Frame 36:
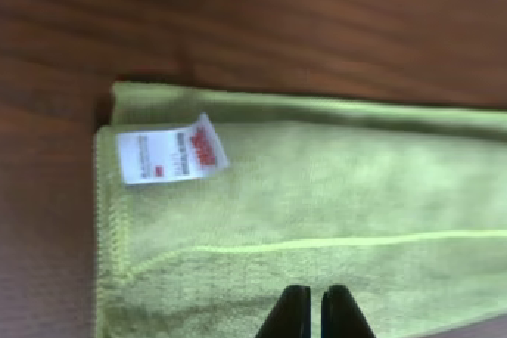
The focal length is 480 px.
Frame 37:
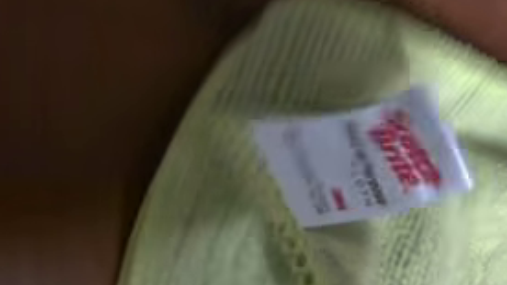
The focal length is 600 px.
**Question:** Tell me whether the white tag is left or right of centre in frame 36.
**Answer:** left

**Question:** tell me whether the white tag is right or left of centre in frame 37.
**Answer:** right

